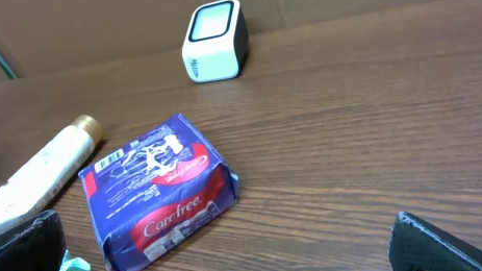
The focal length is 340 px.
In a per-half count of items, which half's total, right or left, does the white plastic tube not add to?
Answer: Right.
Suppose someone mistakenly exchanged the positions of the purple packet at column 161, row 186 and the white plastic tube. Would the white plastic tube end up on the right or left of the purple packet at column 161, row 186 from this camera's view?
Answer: Right.
